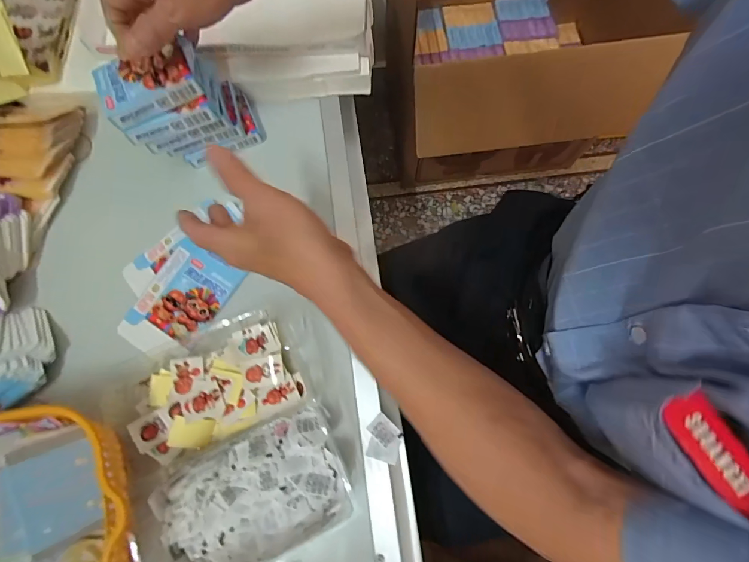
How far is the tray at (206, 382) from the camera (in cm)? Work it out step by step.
Opposite edges: (127, 427), (284, 354)
True size ≈ 17.6 cm
Apparent size = √((284 - 127)² + (427 - 354)²) = 173 px
Focal length ≈ 370 px
Depth = focal length · true size / apparent size = 370 · 17.6 / 173 = 37.6 cm
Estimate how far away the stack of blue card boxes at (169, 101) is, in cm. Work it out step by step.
Opposite edges: (118, 129), (236, 85)
True size ≈ 13.8 cm
Apparent size = √((236 - 118)² + (129 - 85)²) = 126 px
Depth = focal length · true size / apparent size = 370 · 13.8 / 126 = 40.5 cm
